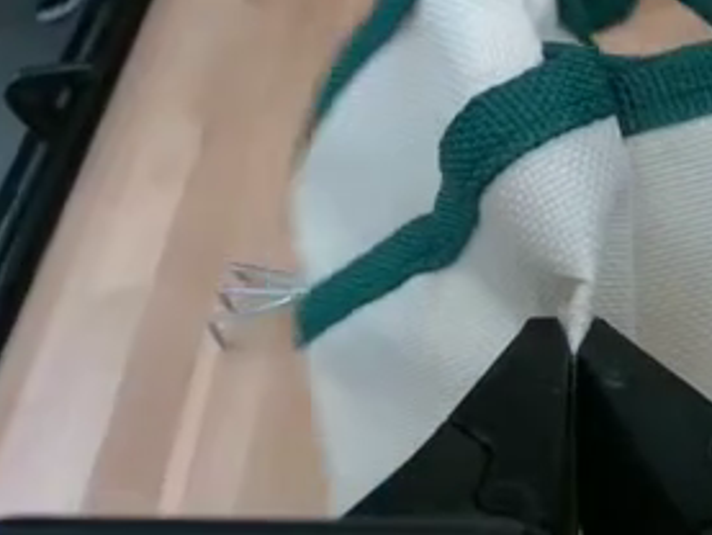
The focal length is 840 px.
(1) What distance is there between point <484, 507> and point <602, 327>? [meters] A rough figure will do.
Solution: 0.04 m
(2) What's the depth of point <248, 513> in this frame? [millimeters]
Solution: 412 mm
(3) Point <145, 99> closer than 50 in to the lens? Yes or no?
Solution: yes
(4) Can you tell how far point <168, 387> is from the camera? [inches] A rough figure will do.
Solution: 19 in
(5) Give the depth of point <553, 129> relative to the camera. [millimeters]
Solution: 116 mm
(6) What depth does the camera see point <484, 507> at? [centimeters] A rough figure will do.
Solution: 6 cm
